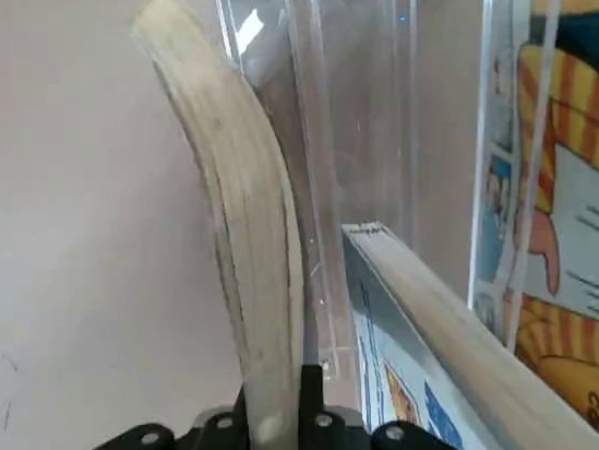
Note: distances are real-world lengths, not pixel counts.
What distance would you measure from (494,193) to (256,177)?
8.6cm

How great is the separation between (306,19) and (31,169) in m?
0.230

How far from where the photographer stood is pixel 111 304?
0.373 meters

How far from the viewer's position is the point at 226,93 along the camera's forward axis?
0.107 meters

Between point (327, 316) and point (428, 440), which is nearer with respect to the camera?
point (428, 440)

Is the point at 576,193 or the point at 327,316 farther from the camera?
the point at 327,316

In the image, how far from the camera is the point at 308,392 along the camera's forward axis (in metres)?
0.126

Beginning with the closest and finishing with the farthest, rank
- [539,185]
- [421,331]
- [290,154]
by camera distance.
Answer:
1. [539,185]
2. [421,331]
3. [290,154]

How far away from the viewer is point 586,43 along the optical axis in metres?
0.096

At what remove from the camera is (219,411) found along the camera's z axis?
0.390ft

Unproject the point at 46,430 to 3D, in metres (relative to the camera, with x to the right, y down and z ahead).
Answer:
(-0.265, 0.216, 0.442)

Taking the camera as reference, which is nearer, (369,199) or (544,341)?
(544,341)

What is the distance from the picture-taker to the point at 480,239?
0.516ft

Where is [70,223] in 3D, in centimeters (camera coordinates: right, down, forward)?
(-18.2, -0.1, 34.0)

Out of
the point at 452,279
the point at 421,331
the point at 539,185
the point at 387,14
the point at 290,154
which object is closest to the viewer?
the point at 539,185

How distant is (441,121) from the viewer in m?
0.302

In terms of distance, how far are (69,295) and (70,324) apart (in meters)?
0.033

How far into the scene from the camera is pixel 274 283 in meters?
0.108

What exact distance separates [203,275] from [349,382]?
18.0 centimetres

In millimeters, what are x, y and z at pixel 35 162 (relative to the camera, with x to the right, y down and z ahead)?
(-196, -46, 319)

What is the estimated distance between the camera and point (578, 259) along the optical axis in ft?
0.367

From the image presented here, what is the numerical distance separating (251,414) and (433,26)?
264 mm

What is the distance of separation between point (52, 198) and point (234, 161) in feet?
0.938
